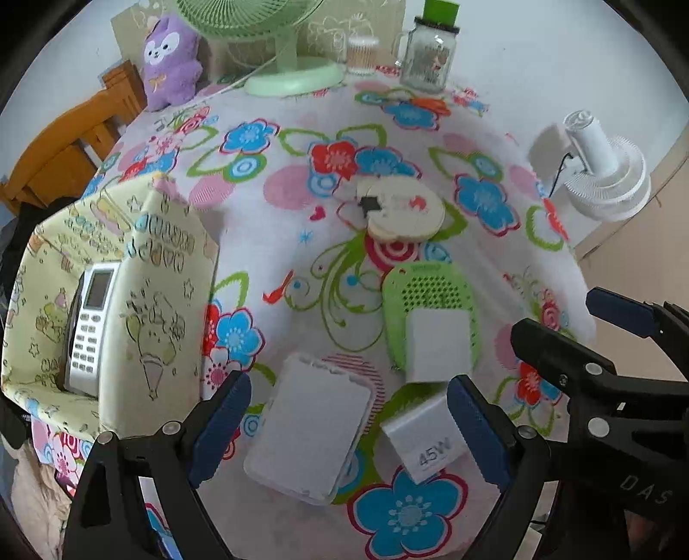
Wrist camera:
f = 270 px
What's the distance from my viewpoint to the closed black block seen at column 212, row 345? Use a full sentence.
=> The camera can't see the closed black block from here.
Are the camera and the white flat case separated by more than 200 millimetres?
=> no
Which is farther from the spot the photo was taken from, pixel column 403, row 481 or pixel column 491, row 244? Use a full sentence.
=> Seen from the camera, of pixel column 403, row 481 and pixel column 491, row 244 the further one is pixel column 491, row 244.
